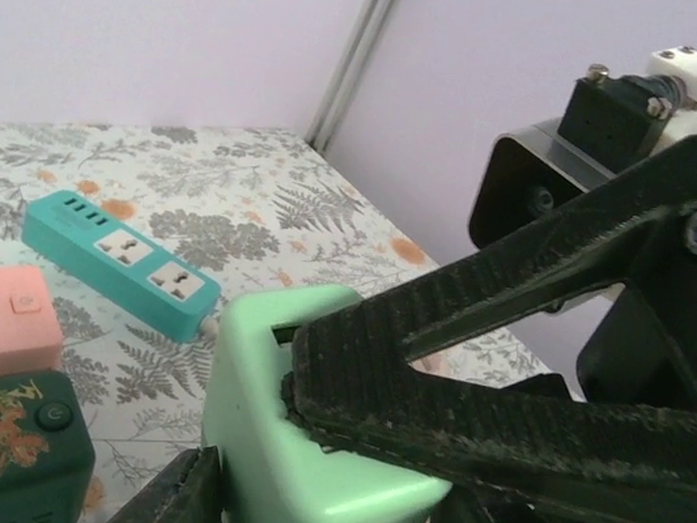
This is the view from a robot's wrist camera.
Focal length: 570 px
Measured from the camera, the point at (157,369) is 0.389 meters away.
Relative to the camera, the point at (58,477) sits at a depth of 0.223 meters.
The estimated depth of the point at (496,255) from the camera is 0.088 meters.
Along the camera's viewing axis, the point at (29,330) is 0.266 meters out.
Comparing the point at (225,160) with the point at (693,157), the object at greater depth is the point at (225,160).
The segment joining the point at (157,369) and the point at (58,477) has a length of 0.168 meters.
